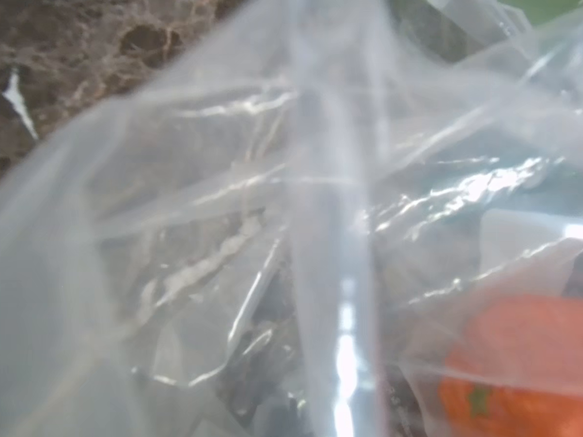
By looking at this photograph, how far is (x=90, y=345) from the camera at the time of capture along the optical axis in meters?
0.082

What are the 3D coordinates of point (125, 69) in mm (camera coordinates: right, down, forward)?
(-51, -43, 103)

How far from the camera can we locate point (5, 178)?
0.272ft

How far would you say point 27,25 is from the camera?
0.094 m

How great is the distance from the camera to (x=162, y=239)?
96 mm

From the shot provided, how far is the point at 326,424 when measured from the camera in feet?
0.326

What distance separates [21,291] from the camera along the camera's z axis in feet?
0.258

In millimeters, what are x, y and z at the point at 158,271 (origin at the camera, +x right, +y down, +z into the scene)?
(-38, 14, 93)

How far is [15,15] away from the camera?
9.3 cm

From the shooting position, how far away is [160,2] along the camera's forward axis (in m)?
0.114

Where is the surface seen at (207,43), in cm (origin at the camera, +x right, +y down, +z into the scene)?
(-3.0, -5.8, 11.9)

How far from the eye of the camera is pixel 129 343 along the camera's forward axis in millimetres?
86
